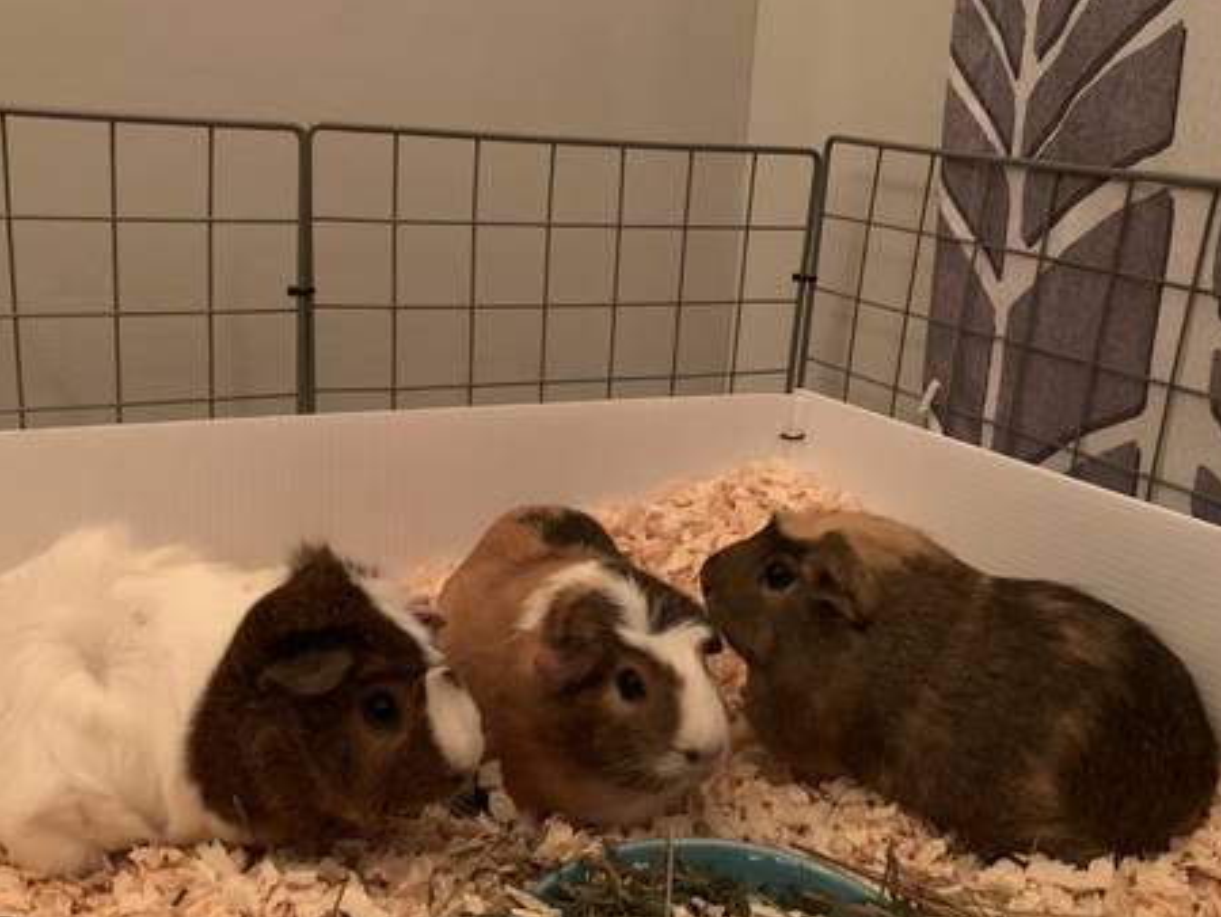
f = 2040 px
Say the depth of the brown agouti guinea pig @ x=964, y=687.
(A) 45.7 cm (B) 95.5 cm
=> (B) 95.5 cm
Farther one, the metal grid square @ x=1048, y=310 or the wire grid panel @ x=552, y=267?
(A) the metal grid square (B) the wire grid panel
=> (B) the wire grid panel
Find the distance between point x=1165, y=690 and the camera.
(A) 53.5 cm (B) 171.8 cm (C) 307.8 cm (D) 95.9 cm
=> (D) 95.9 cm
